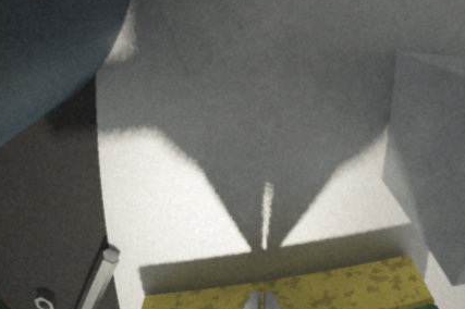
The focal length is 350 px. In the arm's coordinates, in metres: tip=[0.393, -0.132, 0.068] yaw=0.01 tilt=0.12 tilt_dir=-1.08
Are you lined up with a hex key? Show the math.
Hex key: at (90, 304)
Going straight down, the gripper lands at: (259, 265)
Offset right in the picture ≈ -0.071 m
Offset up in the picture ≈ -0.017 m
Picture right, in the arm's axes = (cos(yaw), sin(yaw)) = (cos(0.01), sin(0.01)) = (1.000, 0.010)
Picture up, in the arm's axes = (-sin(yaw), cos(yaw)) = (-0.010, 1.000)
Move = offset right * picture right + offset up * picture up = -0.071 * (1.000, 0.010) + (-0.017) * (-0.010, 1.000) = (-0.071, -0.018) m
Target = tip + move = (0.393, -0.132) + (-0.071, -0.018) = (0.322, -0.150) m
Distance to move = sqrt((-0.071)^2 + (-0.018)^2) = 0.073 m
Lined up (within 0.02 m)? 0.073 >= 0.02, so no
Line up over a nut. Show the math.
Nut: at (46, 305)
Going straight down, the gripper lands at: (259, 265)
Offset right in the picture ≈ -0.103 m
Offset up in the picture ≈ -0.029 m
Picture right, in the arm's axes = (cos(yaw), sin(yaw)) = (cos(0.01), sin(0.01)) = (1.000, 0.010)
Picture up, in the arm's axes = (-sin(yaw), cos(yaw)) = (-0.010, 1.000)
Move = offset right * picture right + offset up * picture up = -0.103 * (1.000, 0.010) + (-0.029) * (-0.010, 1.000) = (-0.103, -0.030) m
Target = tip + move = (0.393, -0.132) + (-0.103, -0.030) = (0.290, -0.162) m
Distance to move = sqrt((-0.103)^2 + (-0.030)^2) = 0.107 m
Lined up to begin with (within 0.02 m)? 0.107 >= 0.02, so no
